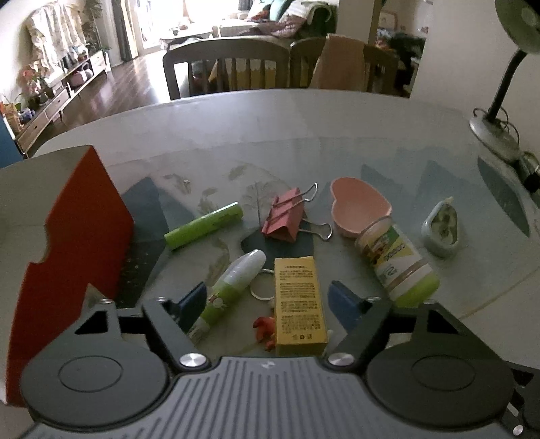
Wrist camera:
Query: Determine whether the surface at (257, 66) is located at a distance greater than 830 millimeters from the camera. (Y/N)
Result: Y
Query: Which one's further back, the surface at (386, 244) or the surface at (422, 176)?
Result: The surface at (422, 176) is more distant.
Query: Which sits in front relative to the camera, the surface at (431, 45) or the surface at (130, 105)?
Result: The closer one is the surface at (431, 45).
